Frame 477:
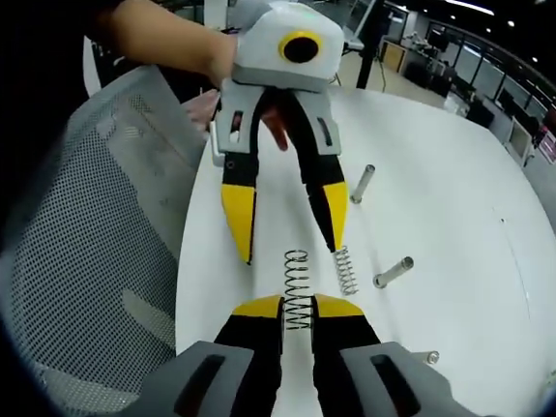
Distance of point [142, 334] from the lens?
14.8 centimeters

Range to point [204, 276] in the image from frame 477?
19.2 centimeters

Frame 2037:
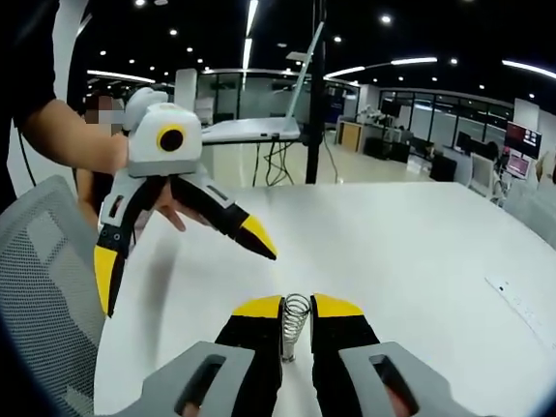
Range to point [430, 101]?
400.4 centimeters

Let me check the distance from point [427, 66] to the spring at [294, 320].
597.7 centimeters

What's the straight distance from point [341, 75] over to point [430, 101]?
277.8 centimeters

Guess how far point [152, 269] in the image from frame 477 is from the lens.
19.0 centimeters

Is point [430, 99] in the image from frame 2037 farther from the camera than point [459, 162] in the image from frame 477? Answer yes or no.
yes

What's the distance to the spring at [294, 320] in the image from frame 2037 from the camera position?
11.5 centimeters

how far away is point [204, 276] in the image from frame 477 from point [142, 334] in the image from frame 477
10.1 centimeters

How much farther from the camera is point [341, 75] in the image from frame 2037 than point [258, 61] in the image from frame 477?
493.6 centimeters

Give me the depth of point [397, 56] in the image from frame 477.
328.9 centimeters

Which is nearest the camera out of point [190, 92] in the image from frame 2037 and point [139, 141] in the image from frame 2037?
point [139, 141] in the image from frame 2037

